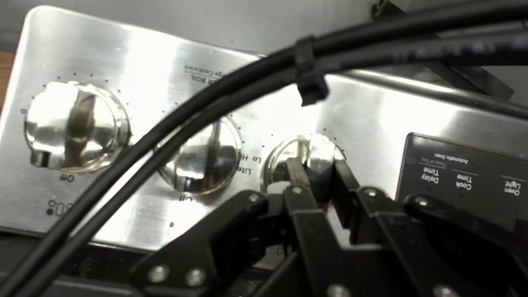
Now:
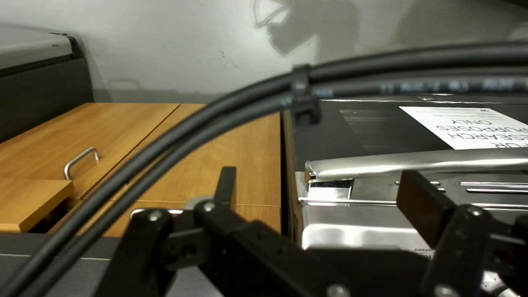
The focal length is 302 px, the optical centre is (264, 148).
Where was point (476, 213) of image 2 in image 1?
on the gripper
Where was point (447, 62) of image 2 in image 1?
on the gripper
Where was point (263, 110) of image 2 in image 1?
moved
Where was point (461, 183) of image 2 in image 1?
hidden
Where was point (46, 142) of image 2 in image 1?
out of view
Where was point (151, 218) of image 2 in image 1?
on the gripper
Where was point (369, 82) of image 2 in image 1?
moved
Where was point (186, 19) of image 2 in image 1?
out of view
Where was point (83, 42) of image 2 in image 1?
out of view
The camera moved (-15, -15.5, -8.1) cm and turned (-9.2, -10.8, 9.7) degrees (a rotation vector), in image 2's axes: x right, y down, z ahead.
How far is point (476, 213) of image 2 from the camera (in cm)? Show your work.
Match in image 1: it moves with the camera, so can't triangulate
Depth by eye ≈ 11.7 cm
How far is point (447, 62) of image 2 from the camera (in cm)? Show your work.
Match in image 1: it moves with the camera, so can't triangulate
Depth by eye ≈ 8.2 cm
